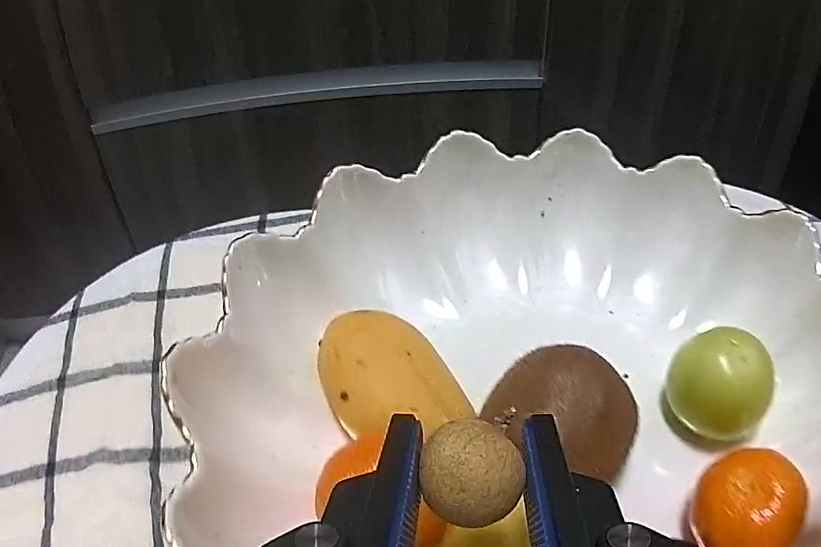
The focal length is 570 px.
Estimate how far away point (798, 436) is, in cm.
21.9
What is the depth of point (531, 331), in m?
0.280
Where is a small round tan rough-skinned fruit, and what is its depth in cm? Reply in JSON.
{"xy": [469, 462], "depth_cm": 10.9}
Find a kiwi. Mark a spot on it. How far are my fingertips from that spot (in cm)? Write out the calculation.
Where the fingertips would meet: at (469, 435), depth ≈ 13.1 cm
Kiwi: at (567, 383), depth ≈ 19.4 cm
Forward = object depth - fingertip depth = 19.4 - 13.1 = 6.3 cm
Right of the fingertips ≈ 3.4 cm
Down from the fingertips ≈ -0.1 cm
Straight-line distance = √(forward² + right² + down²) = √(6.3² + 3.4² + (-0.1)²) = 7.2 cm
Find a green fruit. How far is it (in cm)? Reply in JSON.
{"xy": [722, 378], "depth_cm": 21.0}
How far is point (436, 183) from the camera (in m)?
0.282
